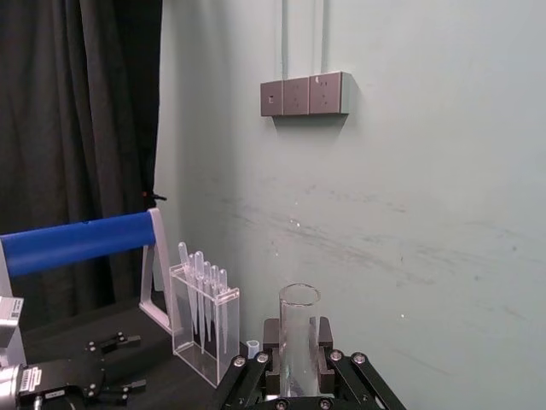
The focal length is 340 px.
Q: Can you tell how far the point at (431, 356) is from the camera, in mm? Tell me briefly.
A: From where the picture was taken, the point at (431, 356) is about 706 millimetres away.
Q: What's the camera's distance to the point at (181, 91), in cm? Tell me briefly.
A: The range from the camera to the point at (181, 91) is 132.4 centimetres.
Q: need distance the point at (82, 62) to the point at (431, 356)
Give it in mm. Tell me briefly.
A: The Euclidean distance from the point at (82, 62) to the point at (431, 356) measures 1190 millimetres.
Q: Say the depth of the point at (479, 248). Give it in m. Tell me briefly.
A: Measured from the camera, the point at (479, 248) is 0.608 metres away.
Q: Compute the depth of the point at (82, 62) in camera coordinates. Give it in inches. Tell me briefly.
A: The z-distance from the camera to the point at (82, 62) is 38.2 inches.
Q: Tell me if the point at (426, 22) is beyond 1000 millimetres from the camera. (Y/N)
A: N
